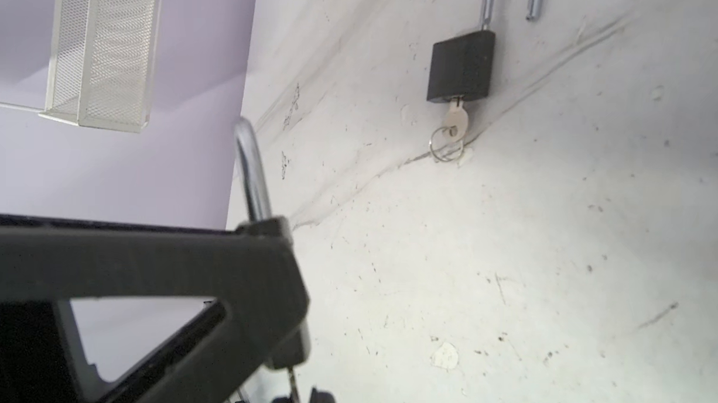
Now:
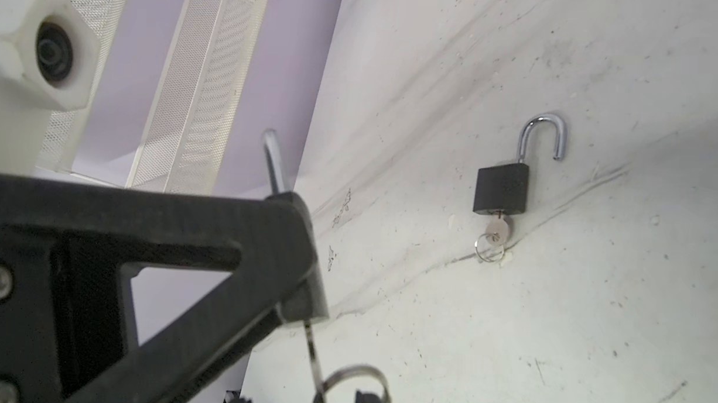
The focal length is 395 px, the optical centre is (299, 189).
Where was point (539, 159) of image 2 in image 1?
[508, 22]
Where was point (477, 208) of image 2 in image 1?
[431, 96]
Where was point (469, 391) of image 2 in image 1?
[424, 308]
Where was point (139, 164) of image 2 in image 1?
[55, 80]
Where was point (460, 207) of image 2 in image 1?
[413, 95]
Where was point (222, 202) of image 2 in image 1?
moved
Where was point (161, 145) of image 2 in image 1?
[78, 54]
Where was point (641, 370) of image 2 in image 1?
[620, 289]
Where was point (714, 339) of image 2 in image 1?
out of view
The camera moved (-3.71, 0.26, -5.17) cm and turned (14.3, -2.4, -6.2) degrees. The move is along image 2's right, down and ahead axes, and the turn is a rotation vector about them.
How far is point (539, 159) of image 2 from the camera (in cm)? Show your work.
Match in image 1: (508, 22)
Lens distortion: small, but non-square pixels can throw off triangulation
Depth ≈ 23.9 cm
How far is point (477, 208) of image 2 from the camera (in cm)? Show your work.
Match in image 1: (431, 96)
Lens distortion: small
With the camera's turn undone = (431, 96) rotated by (-14.3, 2.4, 6.2) degrees = (450, 211)
Disparity in x = 450 - 477 = -27 px
Pixels from centre = 450 - 299 = 151 px
Depth = (focal length · move right - pixels from centre · move ahead) / disparity = (395 · (-3.71) - 151 · (-5.17)) / (-27) = (-1465.45 - (-780.67)) / (-27) = -684.78 / (-27) = 25.4 cm
